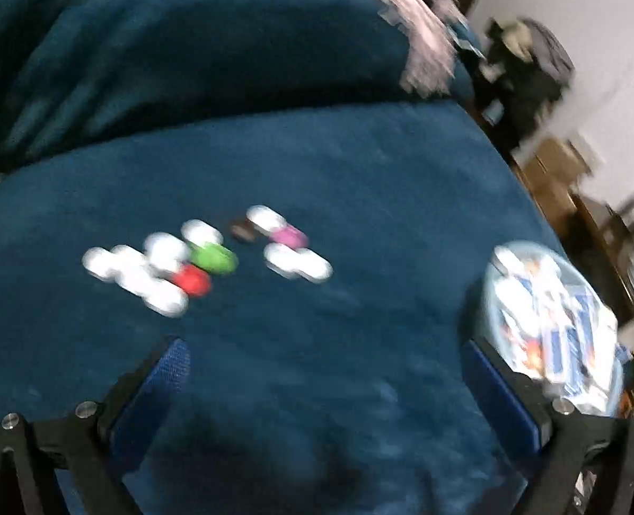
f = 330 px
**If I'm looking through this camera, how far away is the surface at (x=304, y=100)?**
0.524 metres

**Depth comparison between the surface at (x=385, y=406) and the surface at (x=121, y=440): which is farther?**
The surface at (x=385, y=406)

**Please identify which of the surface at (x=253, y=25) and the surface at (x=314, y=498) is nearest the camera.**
The surface at (x=314, y=498)

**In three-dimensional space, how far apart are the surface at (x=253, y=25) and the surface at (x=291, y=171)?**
0.232 metres

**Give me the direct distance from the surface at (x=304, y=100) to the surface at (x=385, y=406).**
0.489 metres

